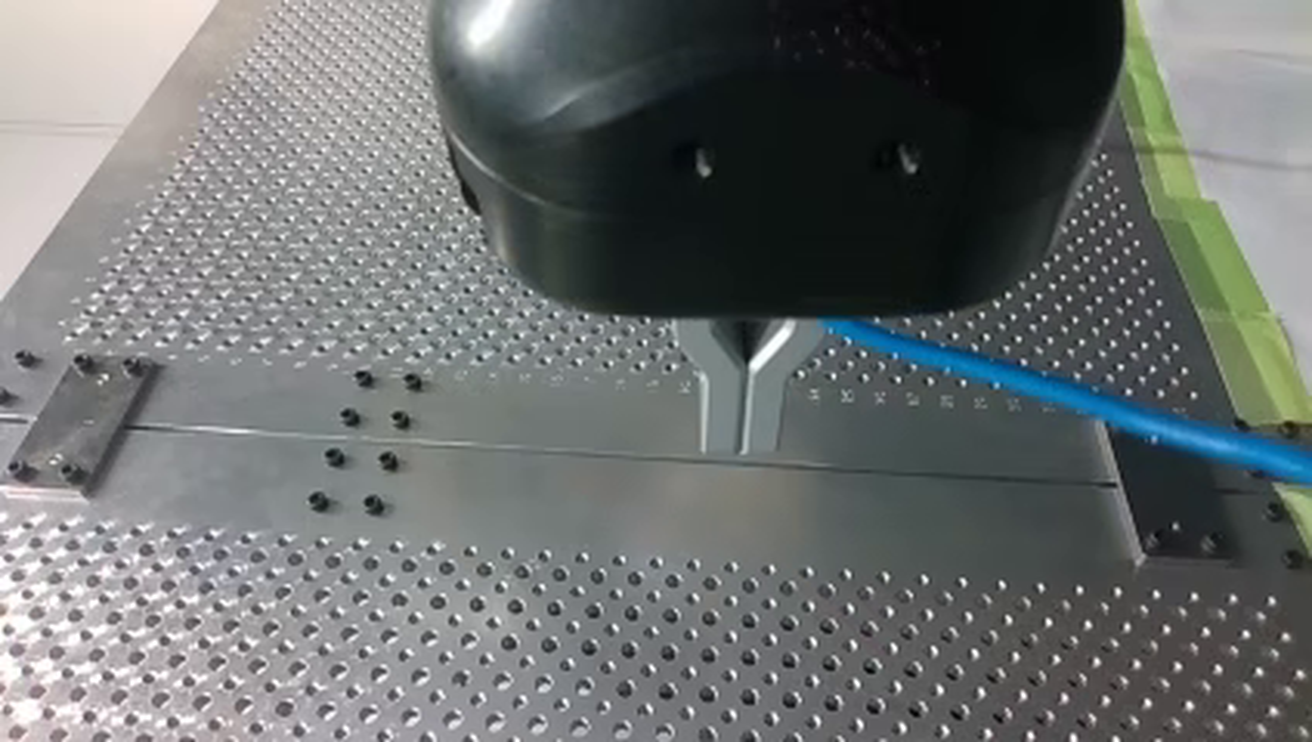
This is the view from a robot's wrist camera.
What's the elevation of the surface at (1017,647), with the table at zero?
about 0.0 cm
